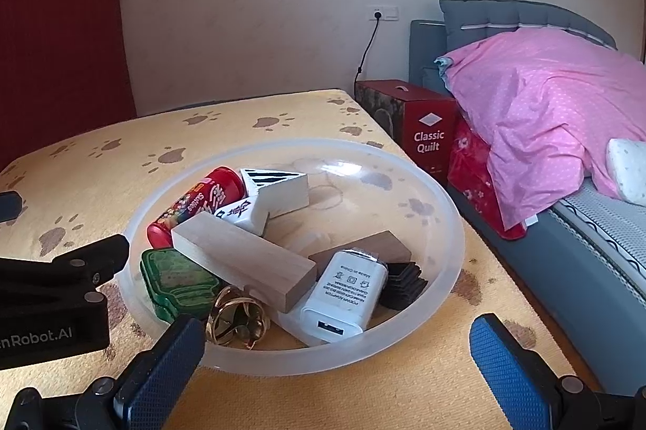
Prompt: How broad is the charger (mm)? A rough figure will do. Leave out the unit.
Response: 30

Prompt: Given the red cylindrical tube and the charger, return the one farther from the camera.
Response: red cylindrical tube

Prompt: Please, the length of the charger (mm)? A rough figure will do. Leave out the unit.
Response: 50

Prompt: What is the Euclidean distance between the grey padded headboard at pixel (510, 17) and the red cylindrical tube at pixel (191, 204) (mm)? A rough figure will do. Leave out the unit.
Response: 1961

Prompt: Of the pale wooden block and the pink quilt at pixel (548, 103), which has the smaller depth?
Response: pale wooden block

